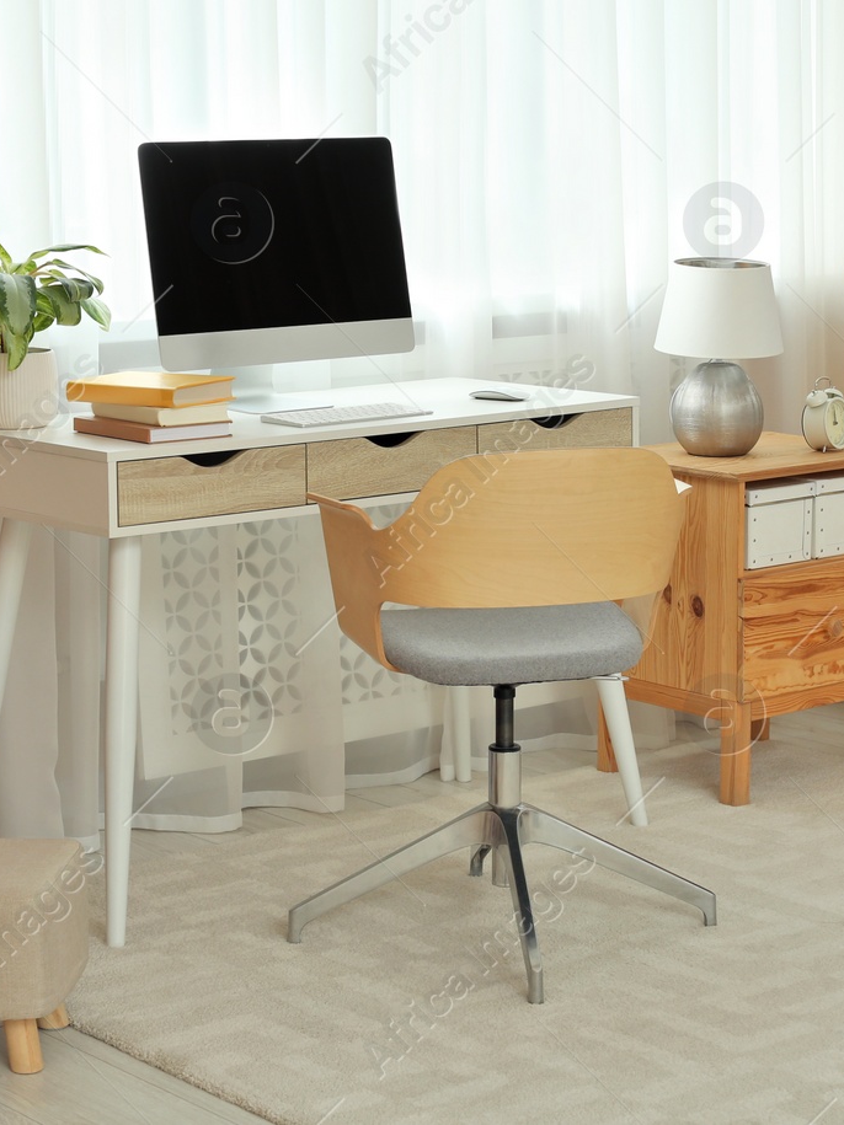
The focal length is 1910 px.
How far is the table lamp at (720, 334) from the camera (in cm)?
346.5
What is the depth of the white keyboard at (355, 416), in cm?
298.6
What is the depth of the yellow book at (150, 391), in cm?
279.5
